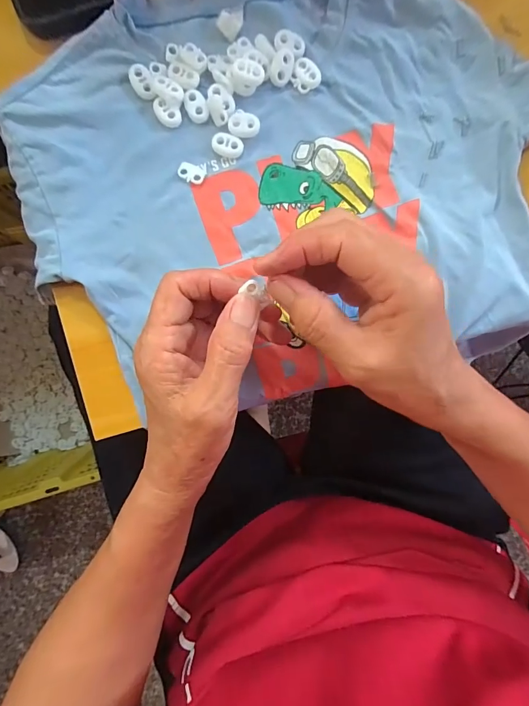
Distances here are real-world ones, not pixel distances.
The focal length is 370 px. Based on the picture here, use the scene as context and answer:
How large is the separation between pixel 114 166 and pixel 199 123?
0.068 metres

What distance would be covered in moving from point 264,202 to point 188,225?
58mm

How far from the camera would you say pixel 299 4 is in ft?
0.897

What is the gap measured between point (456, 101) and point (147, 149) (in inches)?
9.08

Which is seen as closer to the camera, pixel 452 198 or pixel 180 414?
pixel 180 414

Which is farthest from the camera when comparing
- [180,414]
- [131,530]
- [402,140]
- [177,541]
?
[402,140]

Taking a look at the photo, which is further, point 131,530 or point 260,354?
point 260,354

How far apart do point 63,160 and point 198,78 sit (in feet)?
0.366

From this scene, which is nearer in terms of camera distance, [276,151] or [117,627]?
[117,627]

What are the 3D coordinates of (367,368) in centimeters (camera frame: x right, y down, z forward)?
(5.2, 0.8, 18.8)

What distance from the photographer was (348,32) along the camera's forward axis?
273mm

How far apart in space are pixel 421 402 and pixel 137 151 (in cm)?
25.3

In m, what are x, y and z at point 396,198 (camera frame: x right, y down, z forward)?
(0.096, -0.113, 0.274)

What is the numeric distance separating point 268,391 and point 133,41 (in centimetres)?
26.3

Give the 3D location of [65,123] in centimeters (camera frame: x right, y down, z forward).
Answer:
(-13.8, -16.0, 26.1)

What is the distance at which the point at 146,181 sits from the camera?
0.878ft

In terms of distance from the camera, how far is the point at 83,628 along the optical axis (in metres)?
0.234

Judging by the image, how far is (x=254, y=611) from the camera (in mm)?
293

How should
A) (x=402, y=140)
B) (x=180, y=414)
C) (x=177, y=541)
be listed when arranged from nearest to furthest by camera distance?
(x=180, y=414)
(x=177, y=541)
(x=402, y=140)

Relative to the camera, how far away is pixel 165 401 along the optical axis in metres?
0.198

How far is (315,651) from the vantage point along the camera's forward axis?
0.709 feet

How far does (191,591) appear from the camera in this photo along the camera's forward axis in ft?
1.189

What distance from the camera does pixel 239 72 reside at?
0.257m
